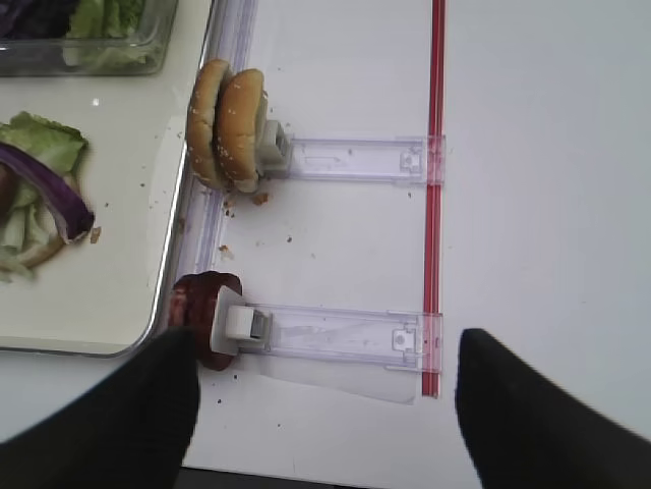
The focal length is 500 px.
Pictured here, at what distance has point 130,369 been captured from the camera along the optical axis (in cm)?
9.6

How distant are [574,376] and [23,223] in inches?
15.27

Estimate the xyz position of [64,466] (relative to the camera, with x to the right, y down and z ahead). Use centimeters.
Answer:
(-3.5, 3.1, 6.6)

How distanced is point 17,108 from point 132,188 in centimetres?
13.8

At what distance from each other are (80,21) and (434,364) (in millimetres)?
383

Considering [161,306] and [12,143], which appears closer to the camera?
[161,306]

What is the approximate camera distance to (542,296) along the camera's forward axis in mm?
331

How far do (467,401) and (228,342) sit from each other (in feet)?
0.714

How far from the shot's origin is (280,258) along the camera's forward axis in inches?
14.15

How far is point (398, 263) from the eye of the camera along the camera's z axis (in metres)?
0.349

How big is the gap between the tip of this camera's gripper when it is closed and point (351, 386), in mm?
219

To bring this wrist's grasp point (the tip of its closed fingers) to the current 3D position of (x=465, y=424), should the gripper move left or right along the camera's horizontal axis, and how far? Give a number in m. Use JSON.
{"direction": "right", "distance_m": 0.031}

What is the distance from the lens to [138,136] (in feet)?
1.325

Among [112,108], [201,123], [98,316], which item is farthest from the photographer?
[112,108]

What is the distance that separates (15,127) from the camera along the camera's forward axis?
37.9 cm

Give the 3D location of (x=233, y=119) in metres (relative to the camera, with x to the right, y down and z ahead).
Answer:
(-0.057, -0.065, 0.298)

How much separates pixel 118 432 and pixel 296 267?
0.276 metres

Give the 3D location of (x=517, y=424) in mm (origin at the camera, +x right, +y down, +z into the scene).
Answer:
(33, 34, 88)

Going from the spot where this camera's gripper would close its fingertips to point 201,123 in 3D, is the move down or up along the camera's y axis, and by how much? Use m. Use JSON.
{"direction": "up", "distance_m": 0.096}

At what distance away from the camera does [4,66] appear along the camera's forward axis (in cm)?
42.7

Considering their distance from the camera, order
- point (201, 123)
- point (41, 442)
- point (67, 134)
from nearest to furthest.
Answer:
point (41, 442) → point (201, 123) → point (67, 134)

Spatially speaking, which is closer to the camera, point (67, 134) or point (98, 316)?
point (98, 316)

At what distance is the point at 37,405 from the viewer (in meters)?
0.344

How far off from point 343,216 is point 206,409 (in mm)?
161

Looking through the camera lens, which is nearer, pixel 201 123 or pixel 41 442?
pixel 41 442

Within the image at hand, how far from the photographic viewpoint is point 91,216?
15.02 inches

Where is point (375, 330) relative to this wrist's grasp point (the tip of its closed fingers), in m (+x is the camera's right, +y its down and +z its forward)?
(0.032, 0.035, 0.216)
